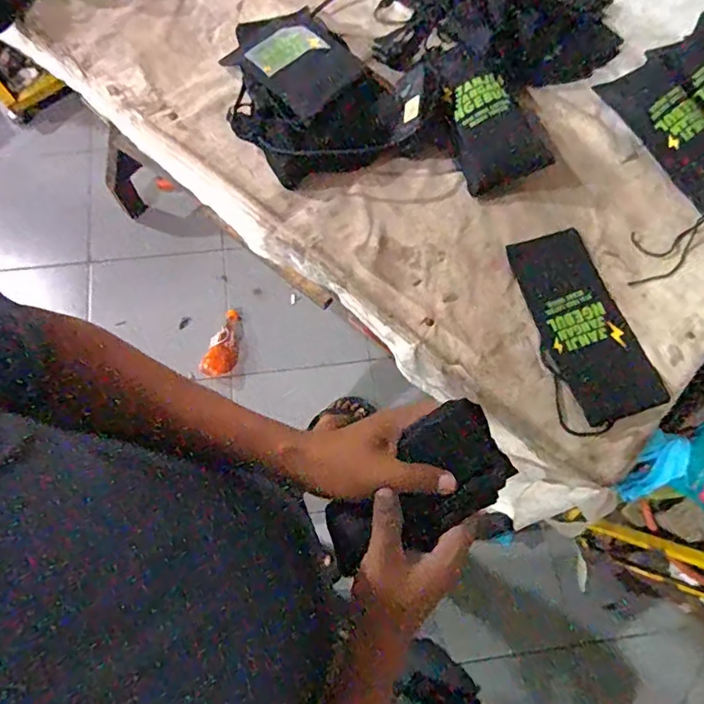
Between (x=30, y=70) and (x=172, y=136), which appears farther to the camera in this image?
(x=30, y=70)

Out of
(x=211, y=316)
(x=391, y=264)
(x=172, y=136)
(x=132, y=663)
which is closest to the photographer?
(x=132, y=663)

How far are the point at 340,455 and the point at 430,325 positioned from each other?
22.5 centimetres

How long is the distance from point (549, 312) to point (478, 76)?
0.949ft

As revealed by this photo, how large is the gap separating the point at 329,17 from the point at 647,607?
1.446 meters

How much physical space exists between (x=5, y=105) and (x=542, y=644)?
7.376ft

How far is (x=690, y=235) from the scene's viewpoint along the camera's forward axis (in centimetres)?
59.7

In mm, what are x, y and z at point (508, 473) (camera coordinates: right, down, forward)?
(107, 83, 362)

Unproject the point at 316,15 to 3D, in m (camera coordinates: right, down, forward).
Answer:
(-0.046, -0.444, 0.697)

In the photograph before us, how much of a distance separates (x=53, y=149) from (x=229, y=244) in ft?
2.210

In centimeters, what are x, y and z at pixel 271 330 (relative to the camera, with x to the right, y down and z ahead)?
(-24.0, -6.5, 157.3)

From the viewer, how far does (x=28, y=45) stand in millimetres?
726

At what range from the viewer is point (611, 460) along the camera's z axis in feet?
1.702

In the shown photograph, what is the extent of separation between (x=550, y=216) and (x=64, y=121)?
5.485ft

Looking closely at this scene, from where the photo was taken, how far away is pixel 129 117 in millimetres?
677

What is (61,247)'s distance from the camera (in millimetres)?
1658

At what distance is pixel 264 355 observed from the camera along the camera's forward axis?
1.564 m

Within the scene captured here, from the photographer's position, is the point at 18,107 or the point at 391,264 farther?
the point at 18,107

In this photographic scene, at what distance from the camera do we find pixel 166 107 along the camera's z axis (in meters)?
0.665

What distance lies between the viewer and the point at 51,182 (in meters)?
1.706

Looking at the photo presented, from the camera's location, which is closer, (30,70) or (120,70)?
(120,70)

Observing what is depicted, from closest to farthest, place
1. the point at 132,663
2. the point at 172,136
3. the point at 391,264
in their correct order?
the point at 132,663
the point at 391,264
the point at 172,136

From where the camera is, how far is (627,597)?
1.320 meters
